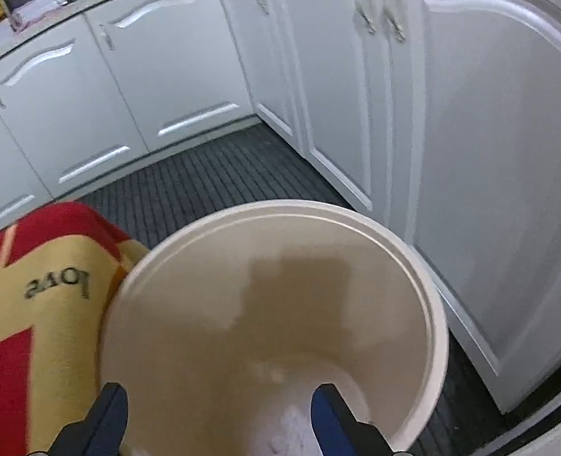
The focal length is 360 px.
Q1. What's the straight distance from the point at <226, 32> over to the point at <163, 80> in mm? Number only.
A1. 300

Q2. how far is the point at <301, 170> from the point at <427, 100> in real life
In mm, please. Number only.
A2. 701

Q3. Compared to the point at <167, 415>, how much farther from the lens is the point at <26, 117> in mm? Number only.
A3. 766

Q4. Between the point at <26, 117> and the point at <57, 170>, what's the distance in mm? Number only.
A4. 272

